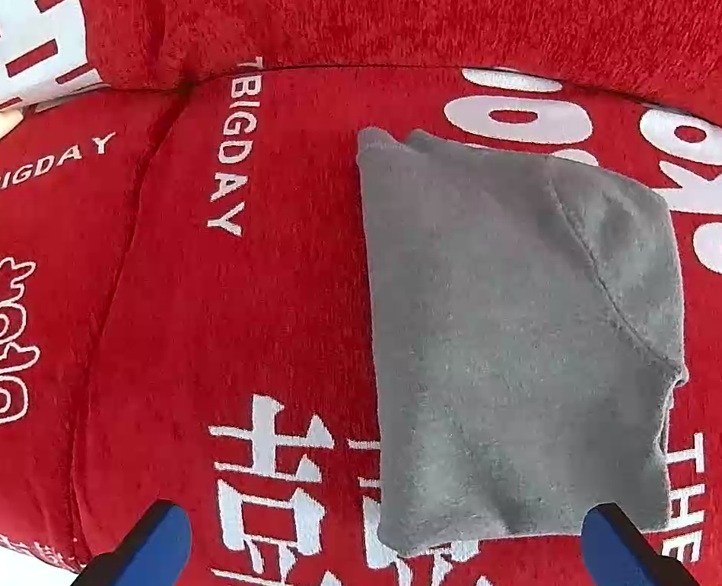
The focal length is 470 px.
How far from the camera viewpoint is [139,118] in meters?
0.456

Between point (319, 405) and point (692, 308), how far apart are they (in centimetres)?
30.2

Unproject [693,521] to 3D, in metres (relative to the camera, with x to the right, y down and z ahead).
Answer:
(0.246, 0.158, 0.249)

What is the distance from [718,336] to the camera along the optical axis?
0.967 ft

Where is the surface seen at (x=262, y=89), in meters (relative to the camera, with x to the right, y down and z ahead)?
(-0.098, -0.207, 0.433)

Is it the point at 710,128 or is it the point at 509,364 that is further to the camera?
the point at 710,128

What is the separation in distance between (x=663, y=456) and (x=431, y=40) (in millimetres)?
378

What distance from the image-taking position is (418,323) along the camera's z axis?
29.0cm

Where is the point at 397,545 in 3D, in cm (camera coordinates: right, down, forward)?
(2.0, 14.2, 23.6)

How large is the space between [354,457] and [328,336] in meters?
0.087

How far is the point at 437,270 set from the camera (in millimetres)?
301

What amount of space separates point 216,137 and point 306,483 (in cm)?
32.5

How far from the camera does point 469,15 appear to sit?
1.112 feet

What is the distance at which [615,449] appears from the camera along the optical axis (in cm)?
24.4

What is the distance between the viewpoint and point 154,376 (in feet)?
1.132

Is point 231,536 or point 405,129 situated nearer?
point 231,536

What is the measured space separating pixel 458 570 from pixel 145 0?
0.543 m

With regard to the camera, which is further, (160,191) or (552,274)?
(160,191)

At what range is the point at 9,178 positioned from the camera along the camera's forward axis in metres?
0.449

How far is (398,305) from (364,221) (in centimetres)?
8.1

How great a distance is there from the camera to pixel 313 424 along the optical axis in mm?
311
